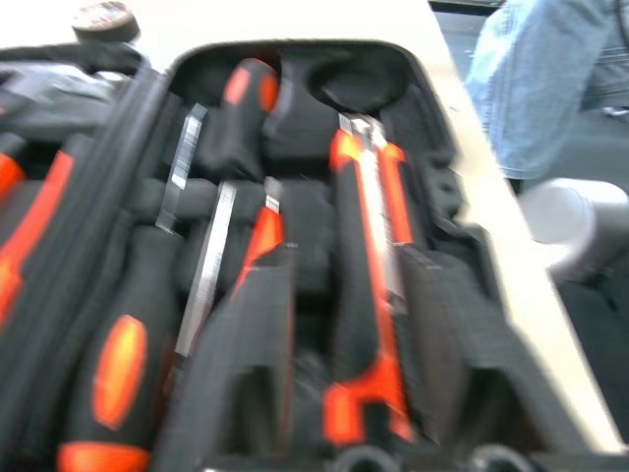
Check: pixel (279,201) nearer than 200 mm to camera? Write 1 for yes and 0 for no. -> 1
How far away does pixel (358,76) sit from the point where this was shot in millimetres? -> About 221 mm from the camera.
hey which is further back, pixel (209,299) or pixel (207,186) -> It's pixel (207,186).
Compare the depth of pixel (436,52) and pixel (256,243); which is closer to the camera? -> It's pixel (256,243).
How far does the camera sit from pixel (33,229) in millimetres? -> It's 145 mm away.
